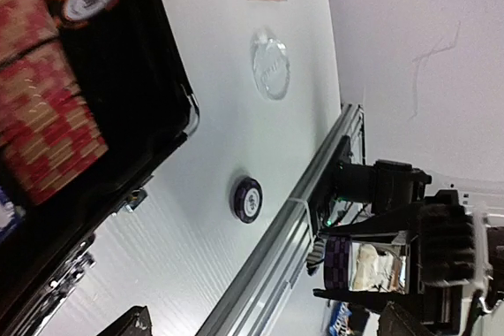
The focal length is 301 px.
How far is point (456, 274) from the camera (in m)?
0.10
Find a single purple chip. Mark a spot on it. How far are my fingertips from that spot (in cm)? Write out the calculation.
Where the fingertips would meet: pixel (265, 326), depth ≈ 9.3 cm
Single purple chip: pixel (249, 199), depth ≈ 27.1 cm
Ahead = object depth − fingertip depth = 27.1 − 9.3 = 17.8 cm
Right of the fingertips ≈ -1.5 cm
Down from the fingertips ≈ -2.7 cm
Total distance = √(ahead² + right² + down²) = √(17.8² + (-1.5)² + (-2.7)²) = 18.1 cm
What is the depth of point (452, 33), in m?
0.41
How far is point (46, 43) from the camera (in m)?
0.07
